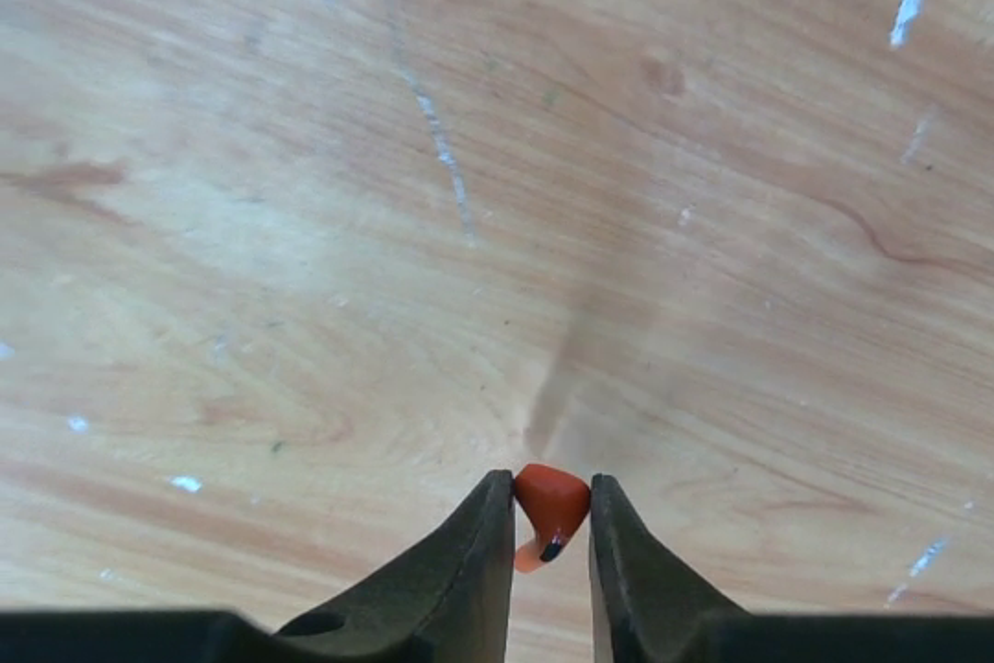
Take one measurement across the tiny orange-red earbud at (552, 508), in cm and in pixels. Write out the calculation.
True size ≈ 1.8 cm
Endpoints: (552, 468), (552, 558)
Apparent size = 558 − 468 = 90 px
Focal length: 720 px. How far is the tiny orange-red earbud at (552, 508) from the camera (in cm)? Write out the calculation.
Depth = focal length × true size / apparent size = 720 × 1.8 / 90 = 14.4 cm
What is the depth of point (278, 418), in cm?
16.2
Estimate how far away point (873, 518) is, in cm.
18.6
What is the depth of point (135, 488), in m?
0.171
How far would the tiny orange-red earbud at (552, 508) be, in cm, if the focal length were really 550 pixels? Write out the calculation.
Depth = focal length × true size / apparent size = 550 × 1.8 / 90 = 11.0 cm
